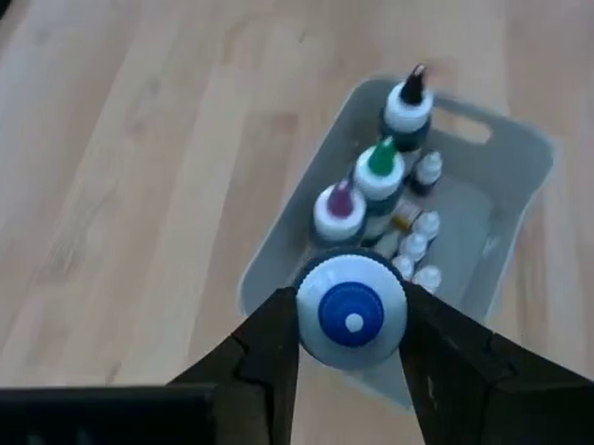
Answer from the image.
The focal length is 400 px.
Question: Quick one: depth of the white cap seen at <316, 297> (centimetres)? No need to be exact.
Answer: About 9 centimetres.

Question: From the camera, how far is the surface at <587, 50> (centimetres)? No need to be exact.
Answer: About 38 centimetres.

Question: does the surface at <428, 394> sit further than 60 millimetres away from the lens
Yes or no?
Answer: Yes.

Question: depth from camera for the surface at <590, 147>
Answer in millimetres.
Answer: About 339 millimetres.

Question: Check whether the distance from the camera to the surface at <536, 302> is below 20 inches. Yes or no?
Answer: Yes.

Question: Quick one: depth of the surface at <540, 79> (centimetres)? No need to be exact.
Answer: About 37 centimetres.

